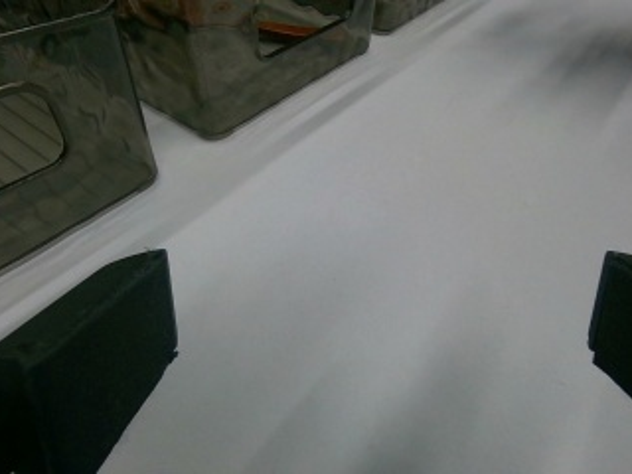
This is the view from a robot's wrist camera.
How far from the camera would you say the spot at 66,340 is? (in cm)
The spot at 66,340 is at a depth of 6.0 centimetres.
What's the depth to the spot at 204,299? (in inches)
The distance from the camera to the spot at 204,299 is 6.4 inches.
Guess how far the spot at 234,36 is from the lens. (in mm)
In camera coordinates, the spot at 234,36 has a depth of 199 millimetres.
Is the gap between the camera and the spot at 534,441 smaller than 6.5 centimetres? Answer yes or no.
No.
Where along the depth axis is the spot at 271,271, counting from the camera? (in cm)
Measured from the camera, the spot at 271,271 is 17.3 centimetres away.
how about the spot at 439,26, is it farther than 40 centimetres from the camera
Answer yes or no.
No.
